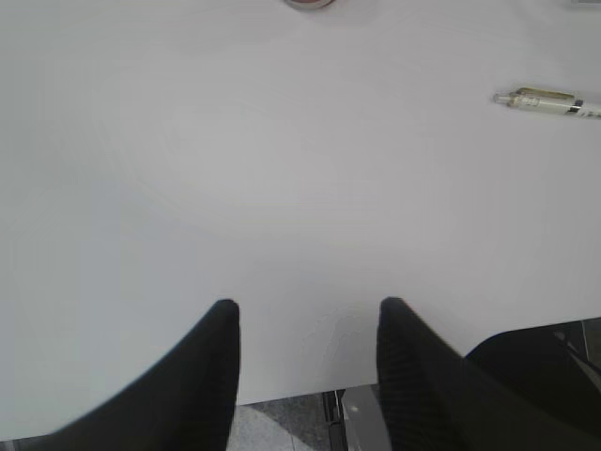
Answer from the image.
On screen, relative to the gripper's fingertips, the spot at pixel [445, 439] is lower.
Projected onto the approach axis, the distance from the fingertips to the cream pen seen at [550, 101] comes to 0.247 meters.
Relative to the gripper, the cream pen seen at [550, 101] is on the right.
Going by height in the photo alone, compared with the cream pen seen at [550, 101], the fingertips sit lower.
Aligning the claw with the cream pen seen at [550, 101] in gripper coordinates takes 0.178 meters right and 0.024 meters up.
